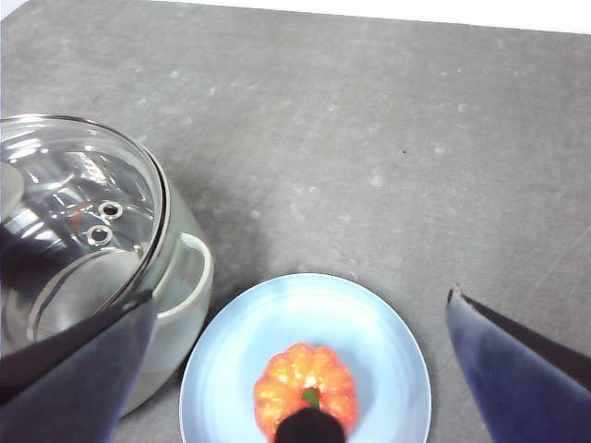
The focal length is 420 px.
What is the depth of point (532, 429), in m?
0.09
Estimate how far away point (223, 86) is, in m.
0.61
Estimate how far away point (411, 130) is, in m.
0.52
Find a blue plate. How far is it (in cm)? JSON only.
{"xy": [317, 309], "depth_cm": 38.9}
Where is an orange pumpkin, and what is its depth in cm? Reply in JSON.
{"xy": [307, 376], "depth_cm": 30.5}
